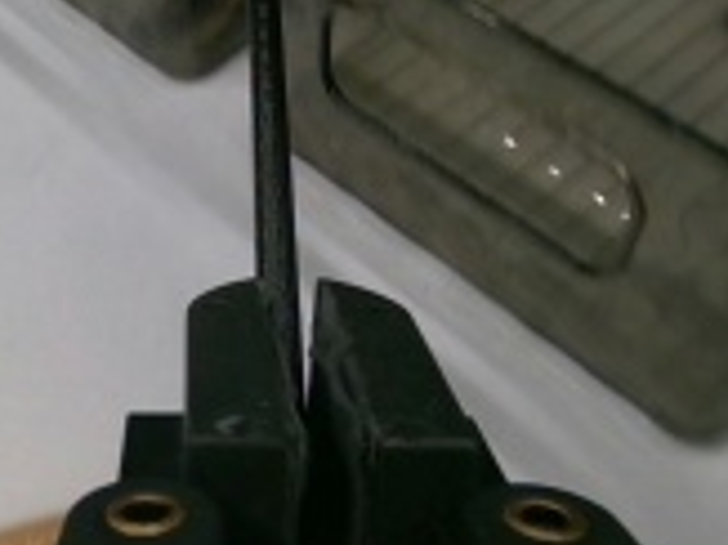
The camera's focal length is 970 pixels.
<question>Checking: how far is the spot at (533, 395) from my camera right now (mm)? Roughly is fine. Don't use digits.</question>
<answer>Two hundred twenty-nine millimetres</answer>
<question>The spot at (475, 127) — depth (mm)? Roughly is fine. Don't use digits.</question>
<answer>Two hundred sixty-five millimetres</answer>
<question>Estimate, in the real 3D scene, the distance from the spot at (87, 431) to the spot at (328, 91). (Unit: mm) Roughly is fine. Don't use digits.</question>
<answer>One hundred millimetres</answer>
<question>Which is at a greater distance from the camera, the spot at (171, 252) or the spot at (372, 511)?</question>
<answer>The spot at (171, 252)</answer>
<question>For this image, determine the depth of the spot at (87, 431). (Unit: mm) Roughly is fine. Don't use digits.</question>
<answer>Two hundred eighteen millimetres</answer>
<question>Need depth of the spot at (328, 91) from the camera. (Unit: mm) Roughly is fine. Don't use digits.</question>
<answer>Two hundred forty millimetres</answer>
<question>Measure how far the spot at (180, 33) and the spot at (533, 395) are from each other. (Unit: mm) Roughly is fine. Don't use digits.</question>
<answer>One hundred thirty-nine millimetres</answer>
